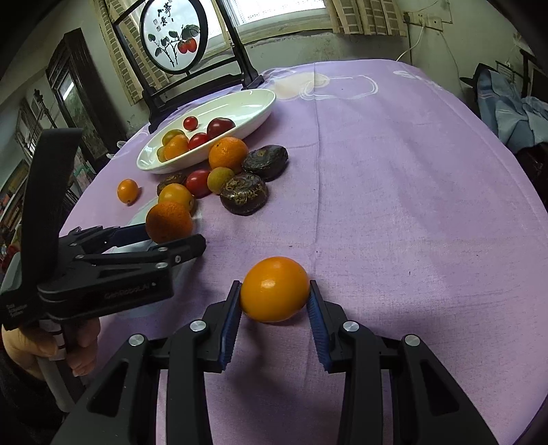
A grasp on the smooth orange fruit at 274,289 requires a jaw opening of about 3.6 cm.
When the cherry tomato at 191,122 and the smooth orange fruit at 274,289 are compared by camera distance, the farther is the cherry tomato.
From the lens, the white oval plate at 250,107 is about 33.3 cm away.
